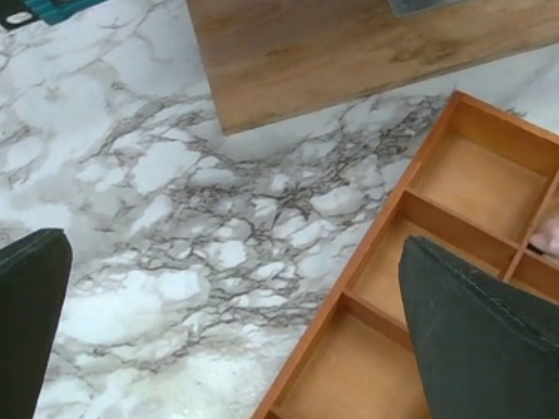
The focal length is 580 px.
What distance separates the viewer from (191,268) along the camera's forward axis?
1.441 ft

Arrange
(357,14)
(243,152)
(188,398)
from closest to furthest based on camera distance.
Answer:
1. (188,398)
2. (243,152)
3. (357,14)

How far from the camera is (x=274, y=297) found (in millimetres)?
426

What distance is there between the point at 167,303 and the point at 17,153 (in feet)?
0.642

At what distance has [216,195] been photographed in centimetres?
46.1

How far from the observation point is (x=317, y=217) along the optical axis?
0.448 meters

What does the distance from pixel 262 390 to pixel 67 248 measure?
0.913 feet

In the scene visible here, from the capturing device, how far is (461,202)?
0.443 metres

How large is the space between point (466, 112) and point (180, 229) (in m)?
0.232

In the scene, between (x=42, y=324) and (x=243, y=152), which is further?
(x=243, y=152)

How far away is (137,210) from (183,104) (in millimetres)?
103

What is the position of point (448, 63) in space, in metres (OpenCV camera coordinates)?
(0.139, -0.121, 0.480)

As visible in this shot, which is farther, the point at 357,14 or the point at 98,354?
the point at 357,14

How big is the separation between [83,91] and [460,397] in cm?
47.7

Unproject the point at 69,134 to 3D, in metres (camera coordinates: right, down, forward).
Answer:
(-0.183, -0.065, 0.495)

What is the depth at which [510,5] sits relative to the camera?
0.498m

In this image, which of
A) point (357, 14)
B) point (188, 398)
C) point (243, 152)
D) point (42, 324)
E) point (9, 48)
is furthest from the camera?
point (9, 48)

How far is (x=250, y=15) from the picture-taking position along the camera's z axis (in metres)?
0.514

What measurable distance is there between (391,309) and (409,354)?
3.2 cm

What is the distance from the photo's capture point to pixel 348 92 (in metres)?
0.476

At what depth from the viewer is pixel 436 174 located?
17.85 inches

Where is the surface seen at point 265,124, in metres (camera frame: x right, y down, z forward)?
(-0.012, -0.071, 0.478)

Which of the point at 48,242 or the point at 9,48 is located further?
the point at 9,48
